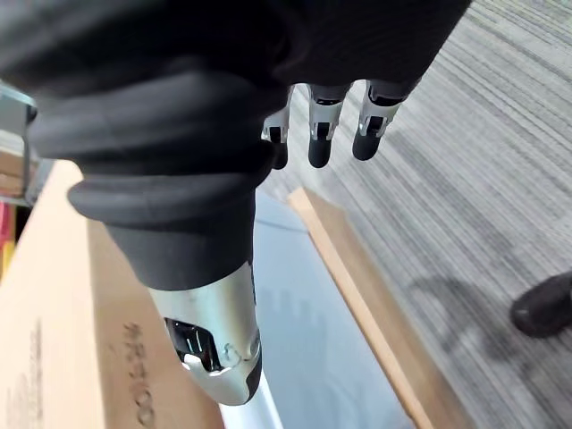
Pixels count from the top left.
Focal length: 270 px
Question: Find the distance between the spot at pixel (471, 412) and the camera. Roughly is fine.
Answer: 0.47 m

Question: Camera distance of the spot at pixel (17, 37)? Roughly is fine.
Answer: 0.04 m

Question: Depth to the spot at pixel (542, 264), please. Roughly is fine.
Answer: 0.46 m

